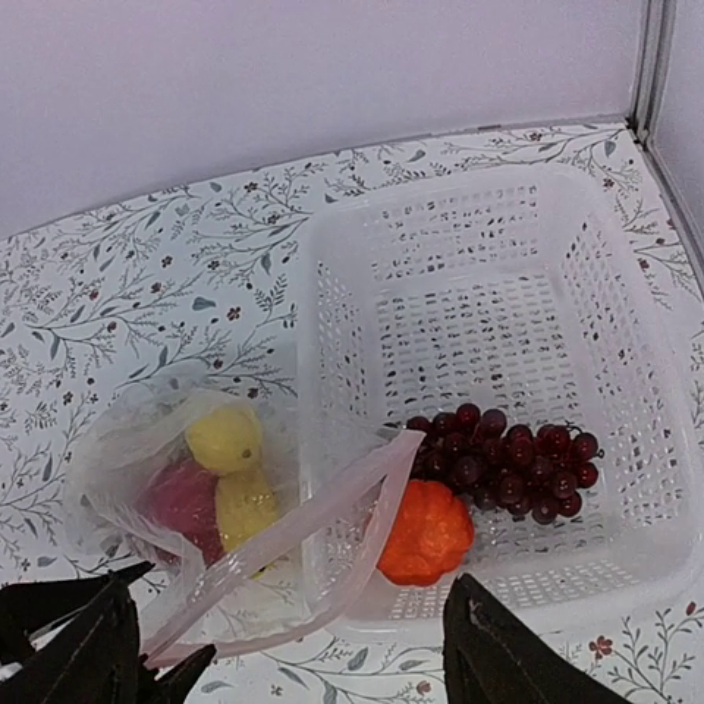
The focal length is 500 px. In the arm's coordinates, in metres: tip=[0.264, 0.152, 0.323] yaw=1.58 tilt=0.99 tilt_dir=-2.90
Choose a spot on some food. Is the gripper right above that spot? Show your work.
Food: pixel (431, 536)
Spot straight below the gripper: (416, 596)
Error right in the image: about 0.014 m
Error up in the image: about 0.040 m
Image right, in the arm's axes = (cos(yaw), sin(yaw)) = (cos(1.58), sin(1.58)) = (-0.009, 1.000)
Image up, in the arm's axes = (-sin(yaw), cos(yaw)) = (-1.000, -0.009)
Move = error right * image right + error up * image up = 0.014 * (-0.009, 1.000) + 0.040 * (-1.000, -0.009) = (-0.040, 0.014) m
Goal = tip + move = (0.264, 0.152) + (-0.040, 0.014) = (0.224, 0.166) m
Distance to move = sqrt((-0.040)^2 + 0.014^2) = 0.042 m
Lined up (within 0.02 m)? 0.042 >= 0.02, so no
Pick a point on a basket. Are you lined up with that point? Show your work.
Basket: pixel (487, 286)
Spot straight below the gripper: (416, 596)
Error right in the image: about 0.098 m
Error up in the image: about 0.267 m
Image right, in the arm's axes = (cos(yaw), sin(yaw)) = (cos(1.58), sin(1.58)) = (-0.009, 1.000)
Image up, in the arm's axes = (-sin(yaw), cos(yaw)) = (-1.000, -0.009)
Move = error right * image right + error up * image up = 0.098 * (-0.009, 1.000) + 0.267 * (-1.000, -0.009) = (-0.268, 0.096) m
Goal = tip + move = (0.264, 0.152) + (-0.268, 0.096) = (-0.004, 0.248) m
Distance to move = sqrt((-0.268)^2 + 0.096^2) = 0.285 m
Lined up (within 0.02 m)? 0.285 >= 0.02, so no
